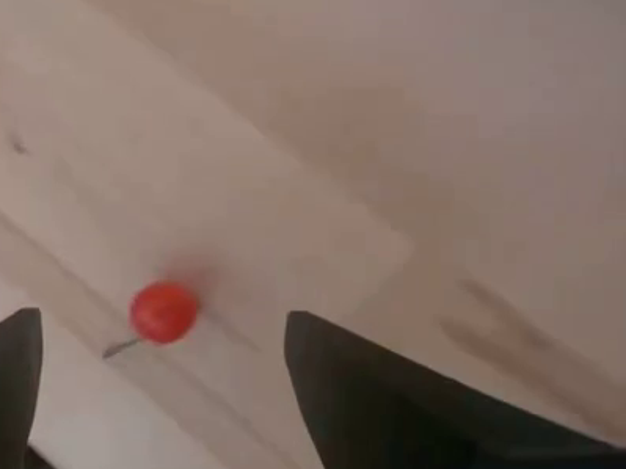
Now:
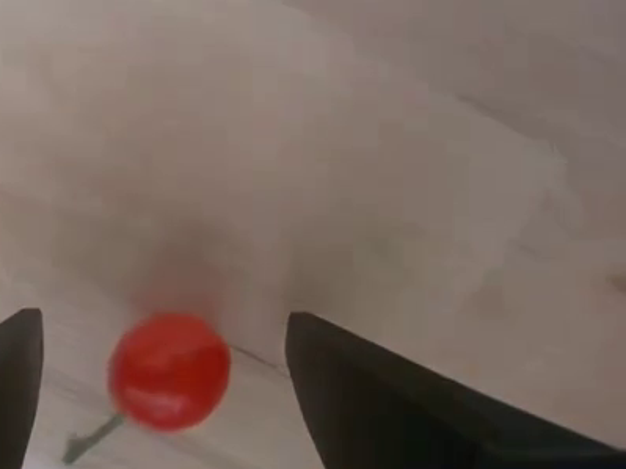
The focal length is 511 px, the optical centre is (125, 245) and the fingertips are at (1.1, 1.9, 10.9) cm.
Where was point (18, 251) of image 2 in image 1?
[97, 230]
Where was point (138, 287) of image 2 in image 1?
[158, 263]
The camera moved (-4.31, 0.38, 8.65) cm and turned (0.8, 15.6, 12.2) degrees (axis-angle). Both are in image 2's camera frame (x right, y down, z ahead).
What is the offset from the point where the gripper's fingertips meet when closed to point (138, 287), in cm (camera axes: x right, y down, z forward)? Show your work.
In image 1: (158, 263)
Lens distortion: small
Without the rotation = (158, 263) rotated by (-0.8, -15.6, -12.2) degrees = (22, 278)
Disparity in x = 22 − 138 = -116 px
Pixels from centre = 22 − 125 = -103 px
Depth = (focal length × move right − pixels from centre × move ahead) ÷ disparity = (511 × (-4.31) − (-103) × 8.65) ÷ (-116) = (-2202.41 − (-890.95)) ÷ (-116) = -1311.46 ÷ (-116) = 11.3 cm
Right of the camera = (x − centre x) × depth ÷ focal length = (138 − 125) × 11.3 ÷ 511 = 0.3 cm
Down from the camera = (y − centre y) × depth ÷ focal length = (287 − 245) × 11.3 ÷ 511 = 0.9 cm
Offset = (right, down, depth) − fingertips = (0.3, 0.9, 11.3) − (1.1, 1.9, 10.9) = (-0.8, -1.0, 0.4) cm
Between the fingers? maybe
